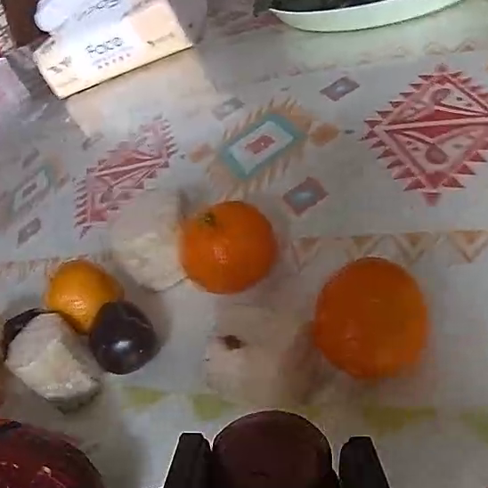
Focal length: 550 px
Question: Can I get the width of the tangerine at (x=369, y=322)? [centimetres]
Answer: 3.3 cm

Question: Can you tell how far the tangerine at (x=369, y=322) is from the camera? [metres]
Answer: 0.149 m

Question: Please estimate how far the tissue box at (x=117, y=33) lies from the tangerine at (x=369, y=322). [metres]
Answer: 0.377 m

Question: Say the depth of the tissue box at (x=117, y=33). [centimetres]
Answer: 40.2 cm

